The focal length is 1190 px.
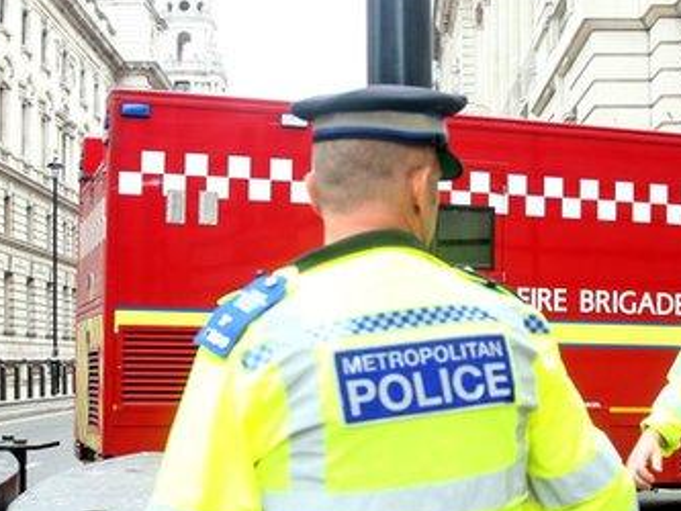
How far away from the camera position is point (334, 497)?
1.71 m

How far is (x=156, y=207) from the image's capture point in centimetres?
889

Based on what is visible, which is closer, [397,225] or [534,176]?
[397,225]

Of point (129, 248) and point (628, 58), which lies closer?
point (129, 248)

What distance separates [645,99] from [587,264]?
39.8ft

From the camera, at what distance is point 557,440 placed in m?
1.95

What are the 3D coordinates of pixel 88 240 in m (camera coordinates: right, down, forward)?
(-2.04, -0.12, 10.00)

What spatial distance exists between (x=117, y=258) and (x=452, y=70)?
60.7 metres

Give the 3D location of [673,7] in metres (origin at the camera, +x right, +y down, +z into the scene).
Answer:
(5.57, -4.14, 19.61)

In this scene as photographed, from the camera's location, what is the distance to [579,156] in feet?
31.9

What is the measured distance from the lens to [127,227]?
8862 millimetres

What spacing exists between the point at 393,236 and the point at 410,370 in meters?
0.23

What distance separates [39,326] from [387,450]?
2548 inches

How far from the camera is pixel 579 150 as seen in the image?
31.9 feet

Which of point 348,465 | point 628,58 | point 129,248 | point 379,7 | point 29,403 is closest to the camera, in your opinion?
point 348,465

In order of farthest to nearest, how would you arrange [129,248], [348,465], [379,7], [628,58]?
[628,58]
[129,248]
[379,7]
[348,465]

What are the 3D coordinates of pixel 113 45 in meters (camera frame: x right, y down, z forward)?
(-14.54, -13.53, 79.54)

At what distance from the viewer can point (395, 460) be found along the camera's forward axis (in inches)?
67.8

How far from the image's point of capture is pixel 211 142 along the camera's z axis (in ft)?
29.3

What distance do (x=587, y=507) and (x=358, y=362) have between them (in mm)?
549

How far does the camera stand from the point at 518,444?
6.13 feet

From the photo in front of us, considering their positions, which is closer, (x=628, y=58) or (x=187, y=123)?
(x=187, y=123)

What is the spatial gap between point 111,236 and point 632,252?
13.9 feet
